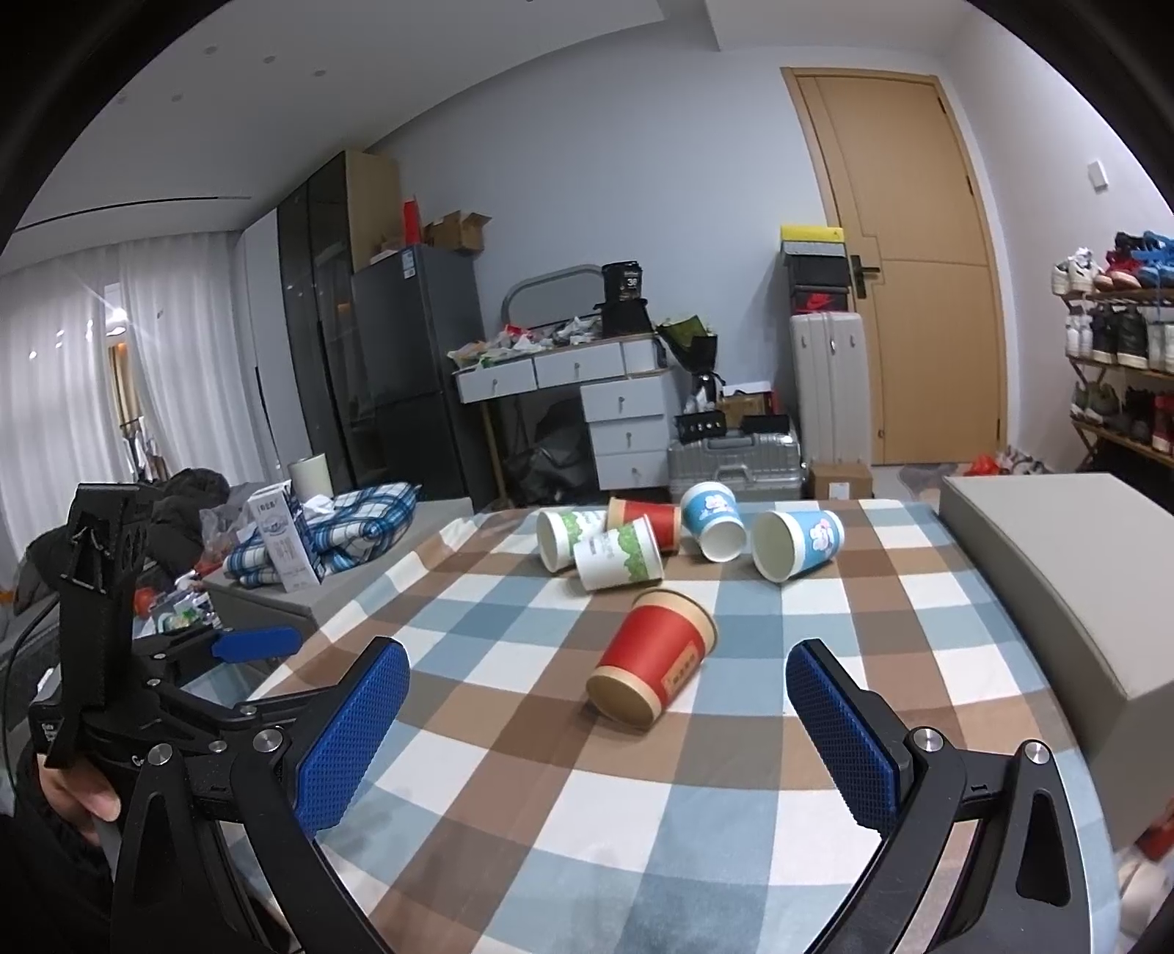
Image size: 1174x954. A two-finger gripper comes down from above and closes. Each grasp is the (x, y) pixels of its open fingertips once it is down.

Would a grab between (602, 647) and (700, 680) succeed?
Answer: Yes

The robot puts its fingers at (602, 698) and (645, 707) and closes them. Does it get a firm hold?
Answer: No

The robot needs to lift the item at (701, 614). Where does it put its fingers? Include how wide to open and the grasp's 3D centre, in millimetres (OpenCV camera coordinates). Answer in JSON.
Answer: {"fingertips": [[602, 638], [715, 668]], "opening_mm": 89, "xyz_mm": [38, 99, 299]}

